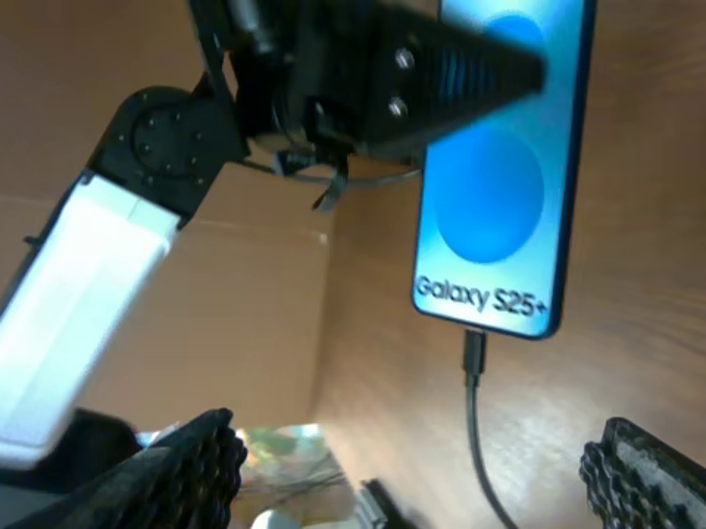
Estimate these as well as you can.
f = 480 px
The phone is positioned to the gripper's right.
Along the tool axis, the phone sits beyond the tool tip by 12.5 centimetres.
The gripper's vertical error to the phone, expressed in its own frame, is 2.5 centimetres up.
